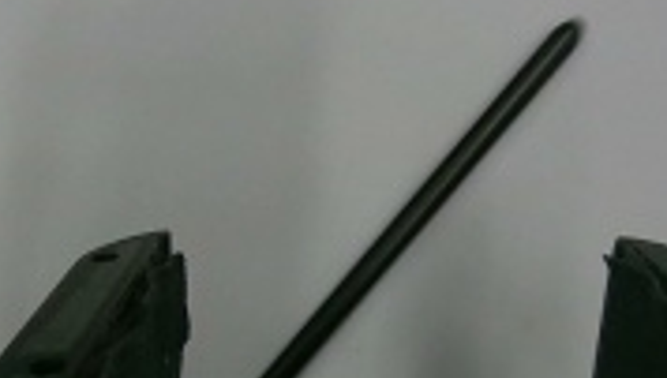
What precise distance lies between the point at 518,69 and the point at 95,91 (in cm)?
8.9

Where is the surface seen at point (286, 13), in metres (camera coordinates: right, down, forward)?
(-0.010, -0.036, 0.174)

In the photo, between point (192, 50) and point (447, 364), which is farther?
point (192, 50)

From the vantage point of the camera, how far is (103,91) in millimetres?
177

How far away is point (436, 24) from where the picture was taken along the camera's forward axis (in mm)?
169

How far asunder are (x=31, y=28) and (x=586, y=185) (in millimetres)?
124

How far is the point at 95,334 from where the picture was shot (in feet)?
0.251

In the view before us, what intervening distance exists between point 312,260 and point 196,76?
0.047 m

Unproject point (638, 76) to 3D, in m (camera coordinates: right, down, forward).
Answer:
(0.059, -0.021, 0.160)

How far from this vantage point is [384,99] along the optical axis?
16.7 cm

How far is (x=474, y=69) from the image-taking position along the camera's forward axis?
165mm

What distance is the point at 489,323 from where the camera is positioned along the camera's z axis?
0.504ft

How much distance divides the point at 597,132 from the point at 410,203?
0.038 metres

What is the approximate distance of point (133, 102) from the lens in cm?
17.5

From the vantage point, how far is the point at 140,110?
0.174m

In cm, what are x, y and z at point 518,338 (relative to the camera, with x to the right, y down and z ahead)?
(3.5, 2.8, 15.2)

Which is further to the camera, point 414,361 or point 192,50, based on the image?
point 192,50

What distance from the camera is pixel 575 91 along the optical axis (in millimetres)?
161

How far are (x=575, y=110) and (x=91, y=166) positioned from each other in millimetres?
100

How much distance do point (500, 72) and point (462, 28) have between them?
0.012m
